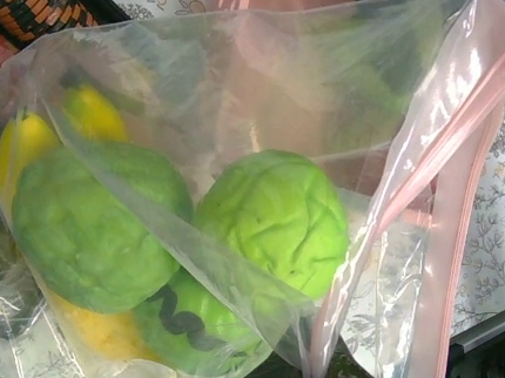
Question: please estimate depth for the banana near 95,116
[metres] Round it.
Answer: approx. 0.20 m

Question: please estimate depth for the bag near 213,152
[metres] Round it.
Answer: approx. 0.21 m

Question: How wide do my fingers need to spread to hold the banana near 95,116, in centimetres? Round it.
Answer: approx. 2 cm

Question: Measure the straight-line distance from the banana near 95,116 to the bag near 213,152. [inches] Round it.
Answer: approx. 2 in

